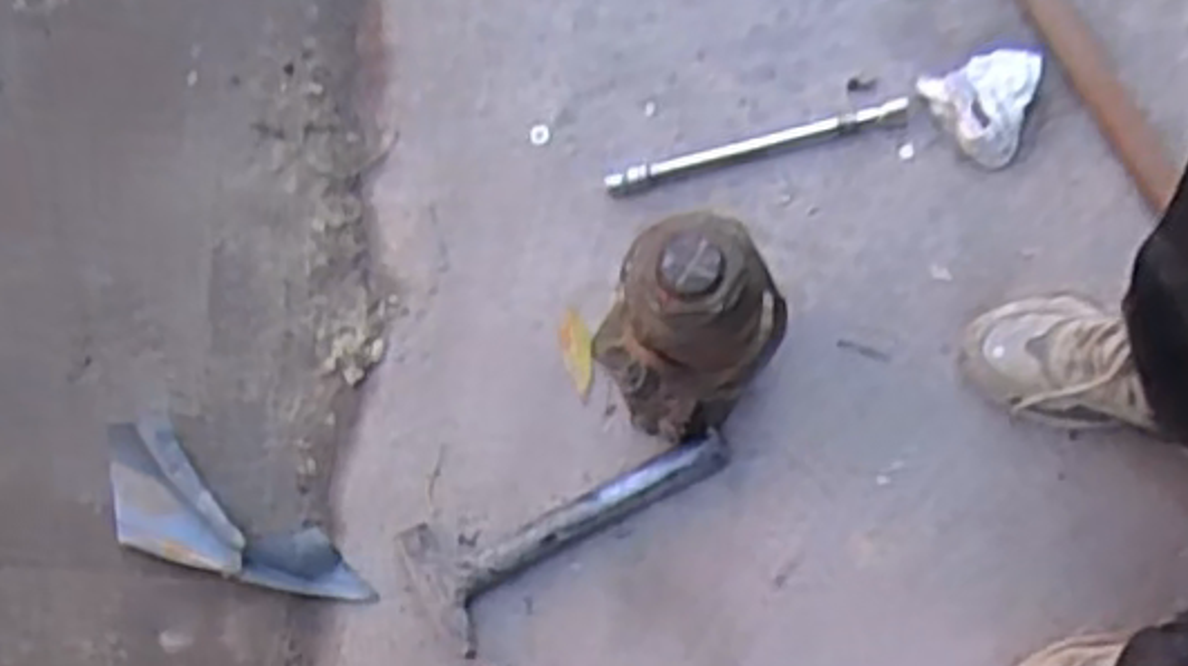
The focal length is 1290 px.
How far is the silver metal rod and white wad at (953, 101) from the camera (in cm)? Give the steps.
Opposite edges: (612, 197), (1043, 60)
Real size: about 39.6 cm
Size in pixels = sqrt((1043 - 612)^2 + (197 - 60)^2) = 452 px
Distance = focal length * real size / size in pixels = 1290 * 39.6 / 452 = 113.0 cm
